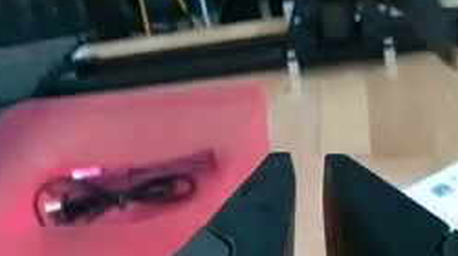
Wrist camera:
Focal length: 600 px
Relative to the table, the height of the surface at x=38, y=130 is 3.5 centimeters.
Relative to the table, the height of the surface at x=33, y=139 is 2.8 centimeters.
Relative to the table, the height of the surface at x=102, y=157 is 0.0 centimeters.
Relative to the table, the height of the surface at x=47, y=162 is 0.0 centimeters.
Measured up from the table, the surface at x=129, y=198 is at 1.8 centimeters.
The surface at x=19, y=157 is 2.0 centimeters above the table.
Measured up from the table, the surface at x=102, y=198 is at 2.5 centimeters.
